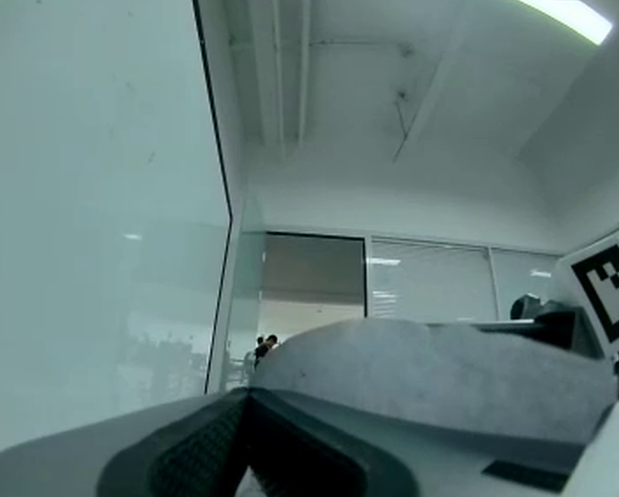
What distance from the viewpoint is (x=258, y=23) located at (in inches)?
62.41

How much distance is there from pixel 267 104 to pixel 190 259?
2.361 metres

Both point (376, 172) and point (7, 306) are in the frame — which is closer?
point (7, 306)

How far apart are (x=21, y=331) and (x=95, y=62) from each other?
169 millimetres

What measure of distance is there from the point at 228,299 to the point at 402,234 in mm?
1928

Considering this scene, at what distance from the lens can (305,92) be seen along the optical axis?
7.489ft

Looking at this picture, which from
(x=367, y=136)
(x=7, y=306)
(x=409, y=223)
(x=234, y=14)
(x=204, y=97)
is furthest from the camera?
(x=367, y=136)

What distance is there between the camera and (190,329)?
16.43 inches

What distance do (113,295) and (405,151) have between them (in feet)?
10.731

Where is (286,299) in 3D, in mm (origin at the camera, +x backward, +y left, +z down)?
(-2460, 205, 479)

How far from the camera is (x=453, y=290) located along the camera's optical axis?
8.017 feet

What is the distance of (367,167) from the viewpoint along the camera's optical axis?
282.9cm

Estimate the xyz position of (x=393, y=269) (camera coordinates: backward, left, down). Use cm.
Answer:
(-245.8, -77.4, 18.8)

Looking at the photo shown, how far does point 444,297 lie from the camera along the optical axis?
7.907 ft

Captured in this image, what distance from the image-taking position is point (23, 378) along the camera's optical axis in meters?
0.075

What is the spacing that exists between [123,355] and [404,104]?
3.168 metres

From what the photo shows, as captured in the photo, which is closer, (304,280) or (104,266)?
(104,266)

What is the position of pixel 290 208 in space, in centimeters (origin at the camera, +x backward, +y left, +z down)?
(-255.8, 18.0, -39.3)

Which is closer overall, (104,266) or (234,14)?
(104,266)

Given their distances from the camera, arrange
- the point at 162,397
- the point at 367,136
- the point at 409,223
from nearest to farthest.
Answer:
the point at 162,397 → the point at 409,223 → the point at 367,136

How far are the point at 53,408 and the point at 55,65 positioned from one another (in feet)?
0.653

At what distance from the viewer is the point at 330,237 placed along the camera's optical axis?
2.544 metres

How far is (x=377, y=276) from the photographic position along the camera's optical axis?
241.9 centimetres
